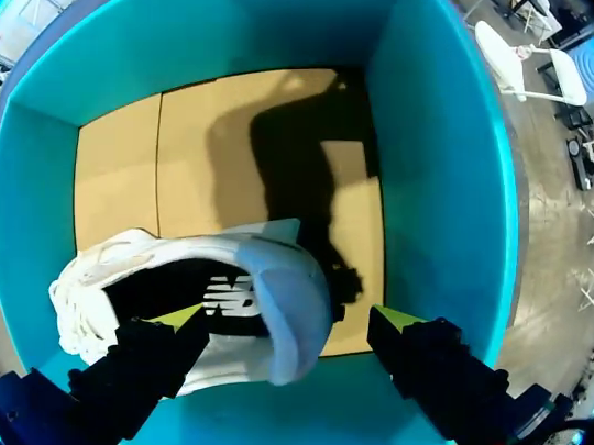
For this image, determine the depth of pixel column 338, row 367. 181 millimeters
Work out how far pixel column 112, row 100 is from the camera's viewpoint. 168 millimeters
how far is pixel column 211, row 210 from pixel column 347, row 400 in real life 193 millimeters
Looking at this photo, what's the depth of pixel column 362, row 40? 147 millimeters
